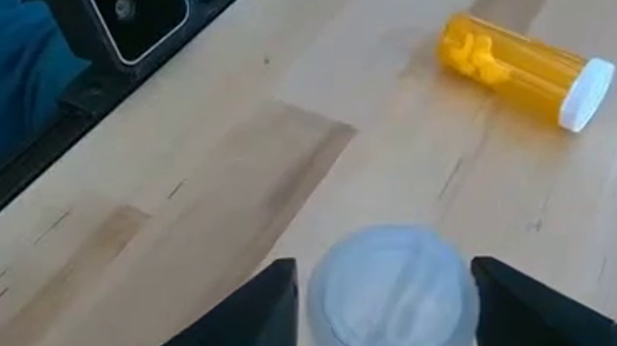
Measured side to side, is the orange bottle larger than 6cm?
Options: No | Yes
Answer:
No
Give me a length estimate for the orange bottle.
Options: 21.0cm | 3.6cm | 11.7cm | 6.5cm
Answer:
6.5cm
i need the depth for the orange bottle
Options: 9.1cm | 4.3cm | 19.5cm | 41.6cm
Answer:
19.5cm
